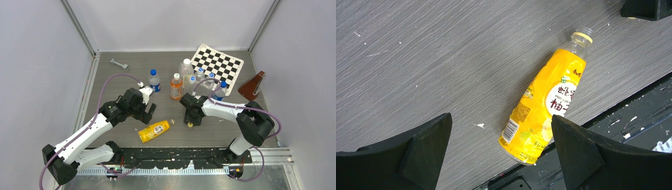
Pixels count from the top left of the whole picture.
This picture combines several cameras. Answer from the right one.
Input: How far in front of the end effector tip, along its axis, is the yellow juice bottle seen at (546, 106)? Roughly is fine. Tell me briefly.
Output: The yellow juice bottle seen at (546, 106): 0.06 meters.
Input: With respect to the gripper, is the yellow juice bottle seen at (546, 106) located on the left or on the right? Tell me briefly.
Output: For the yellow juice bottle seen at (546, 106), it's right.
